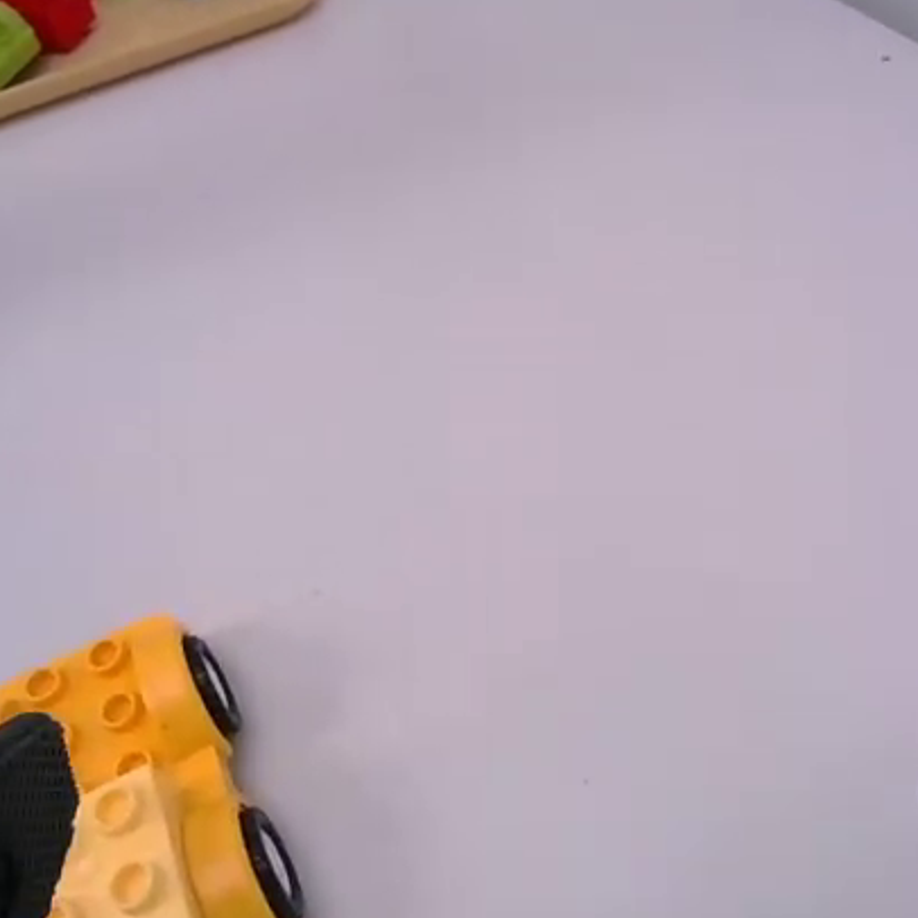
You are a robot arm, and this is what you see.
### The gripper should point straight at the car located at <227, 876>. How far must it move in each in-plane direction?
5.4 cm left and 8.5 cm down

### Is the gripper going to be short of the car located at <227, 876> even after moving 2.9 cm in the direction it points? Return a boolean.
True

